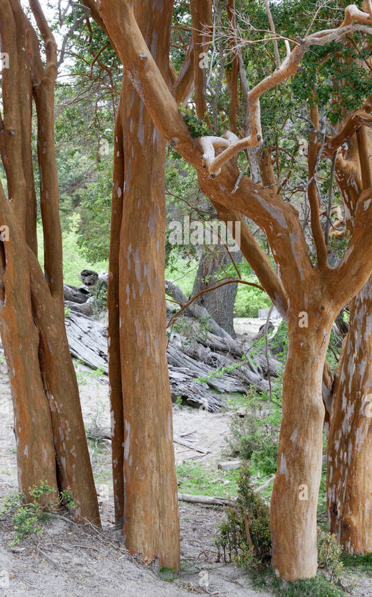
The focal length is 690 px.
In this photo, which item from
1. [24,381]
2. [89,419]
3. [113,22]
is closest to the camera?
[113,22]

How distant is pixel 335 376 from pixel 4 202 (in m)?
3.93

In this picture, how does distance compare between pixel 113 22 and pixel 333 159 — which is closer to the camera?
pixel 113 22

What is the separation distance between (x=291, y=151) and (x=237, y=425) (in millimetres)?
6219

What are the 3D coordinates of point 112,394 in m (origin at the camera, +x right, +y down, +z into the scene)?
(-0.70, 0.92, 6.73)

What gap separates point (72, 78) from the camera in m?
11.0

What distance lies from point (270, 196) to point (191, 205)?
8.25ft

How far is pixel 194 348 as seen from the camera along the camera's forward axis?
15.9 metres

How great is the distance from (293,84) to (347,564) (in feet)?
15.3

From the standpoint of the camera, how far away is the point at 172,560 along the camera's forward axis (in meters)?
6.24

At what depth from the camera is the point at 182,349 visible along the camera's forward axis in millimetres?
15731

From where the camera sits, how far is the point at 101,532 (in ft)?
20.6

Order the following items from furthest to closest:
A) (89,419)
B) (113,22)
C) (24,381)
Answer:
(89,419)
(24,381)
(113,22)

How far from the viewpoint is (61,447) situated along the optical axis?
640cm

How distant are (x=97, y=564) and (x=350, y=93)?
417 centimetres

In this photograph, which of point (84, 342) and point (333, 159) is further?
point (84, 342)

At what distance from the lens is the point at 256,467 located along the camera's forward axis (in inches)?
441

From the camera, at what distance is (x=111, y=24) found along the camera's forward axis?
17.3 ft

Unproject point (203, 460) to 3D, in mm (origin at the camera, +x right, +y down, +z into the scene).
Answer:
(302, 2743, 11879)

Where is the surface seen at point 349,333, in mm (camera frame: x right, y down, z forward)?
(1756, 377, 7424)

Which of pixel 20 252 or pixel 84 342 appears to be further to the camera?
pixel 84 342

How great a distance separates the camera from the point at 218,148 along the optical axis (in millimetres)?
5416

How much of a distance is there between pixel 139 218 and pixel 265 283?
1435mm
